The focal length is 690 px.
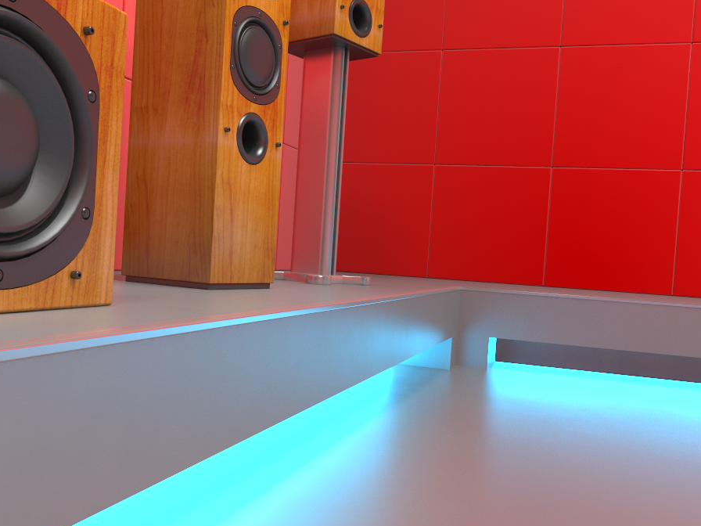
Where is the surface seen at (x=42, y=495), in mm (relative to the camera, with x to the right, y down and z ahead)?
(-233, 176, 529)

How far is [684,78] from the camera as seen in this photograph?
8.94 ft

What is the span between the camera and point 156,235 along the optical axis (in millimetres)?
1353

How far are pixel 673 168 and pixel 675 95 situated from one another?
0.96 ft

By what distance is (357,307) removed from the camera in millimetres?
1222

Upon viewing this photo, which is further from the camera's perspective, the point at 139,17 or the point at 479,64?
the point at 479,64

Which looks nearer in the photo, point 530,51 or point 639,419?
point 639,419

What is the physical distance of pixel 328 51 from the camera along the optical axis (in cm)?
189

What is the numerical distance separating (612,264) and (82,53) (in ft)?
8.02

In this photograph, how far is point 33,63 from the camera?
2.38 ft

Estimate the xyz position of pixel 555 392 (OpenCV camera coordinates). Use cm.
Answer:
(55, 35, 184)

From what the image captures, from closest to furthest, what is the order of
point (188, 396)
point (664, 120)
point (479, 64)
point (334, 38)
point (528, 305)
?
point (188, 396) < point (334, 38) < point (528, 305) < point (664, 120) < point (479, 64)

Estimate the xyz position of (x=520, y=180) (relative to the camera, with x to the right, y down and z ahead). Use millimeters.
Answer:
(721, -349, 2927)

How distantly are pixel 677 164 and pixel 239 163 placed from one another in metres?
2.06

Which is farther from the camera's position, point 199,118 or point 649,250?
point 649,250

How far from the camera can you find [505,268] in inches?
116

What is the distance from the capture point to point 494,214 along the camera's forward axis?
2.96 meters

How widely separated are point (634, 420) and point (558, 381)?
47cm

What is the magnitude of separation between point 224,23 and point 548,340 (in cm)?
136

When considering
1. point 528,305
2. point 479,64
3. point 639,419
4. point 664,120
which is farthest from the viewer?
point 479,64

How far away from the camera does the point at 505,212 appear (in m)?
2.95

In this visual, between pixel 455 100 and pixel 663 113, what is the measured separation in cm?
84

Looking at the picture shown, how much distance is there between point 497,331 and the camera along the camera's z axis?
217 centimetres
